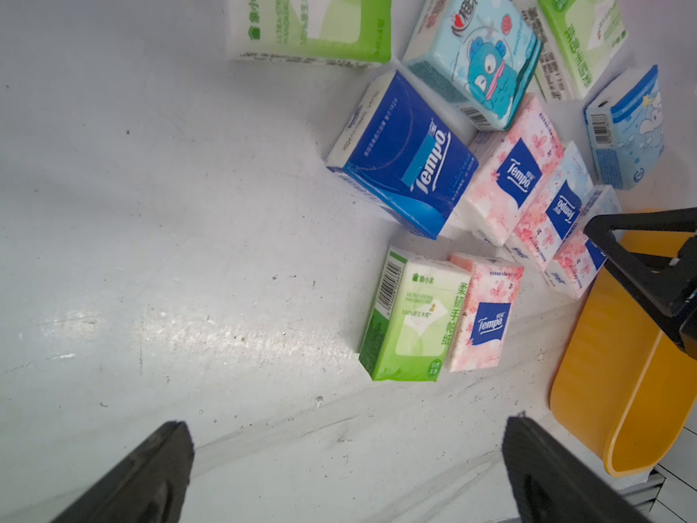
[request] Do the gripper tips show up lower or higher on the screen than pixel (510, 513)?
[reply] higher
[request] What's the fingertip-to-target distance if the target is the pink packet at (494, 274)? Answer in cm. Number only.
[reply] 16.5
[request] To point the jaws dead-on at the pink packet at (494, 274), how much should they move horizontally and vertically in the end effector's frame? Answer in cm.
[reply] 10.6 right, then 2.8 down
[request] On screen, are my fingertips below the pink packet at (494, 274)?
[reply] yes
